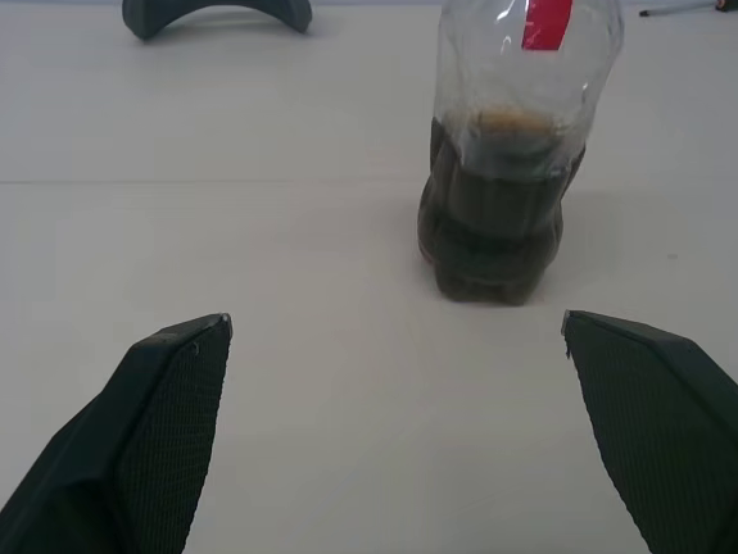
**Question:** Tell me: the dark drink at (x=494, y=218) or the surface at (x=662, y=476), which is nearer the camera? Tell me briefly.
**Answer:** The nearer one is the surface at (x=662, y=476).

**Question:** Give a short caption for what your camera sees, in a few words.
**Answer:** Gripper near a partly filled bottle

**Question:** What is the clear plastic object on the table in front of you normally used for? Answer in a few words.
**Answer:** Holding drinks

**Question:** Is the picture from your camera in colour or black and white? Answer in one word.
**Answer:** Colour

